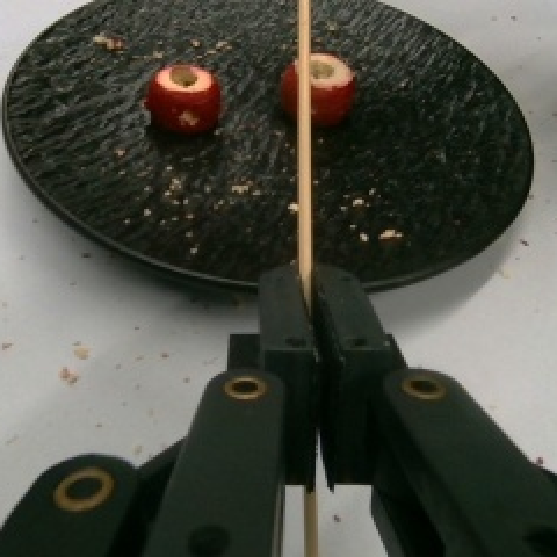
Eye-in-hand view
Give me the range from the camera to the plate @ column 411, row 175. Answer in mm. Close to 196 mm.
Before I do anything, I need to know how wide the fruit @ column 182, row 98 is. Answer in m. Roughly 0.029 m.
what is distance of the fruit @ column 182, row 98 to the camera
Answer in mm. Its depth is about 191 mm.
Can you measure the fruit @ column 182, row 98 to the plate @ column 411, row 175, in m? It's about 0.093 m.
